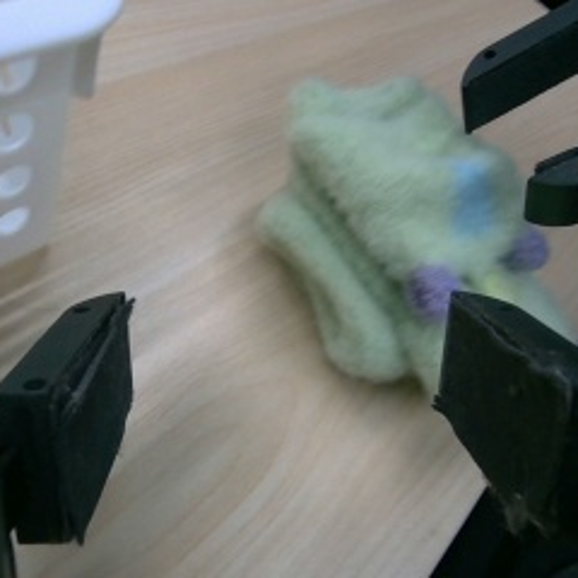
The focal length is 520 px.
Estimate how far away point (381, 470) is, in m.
0.15
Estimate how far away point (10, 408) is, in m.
0.07
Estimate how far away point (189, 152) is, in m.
0.19
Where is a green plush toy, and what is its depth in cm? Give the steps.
Position in the image: (396, 227)
Endpoints: (293, 268), (515, 176)
Size in the image = sqrt((515 - 293)^2 + (268 - 176)^2) = 240 px
Actual size ≈ 6.9 cm
Distance = focal length * actual size / size in the image = 520 * 6.9 / 240 = 14.9 cm
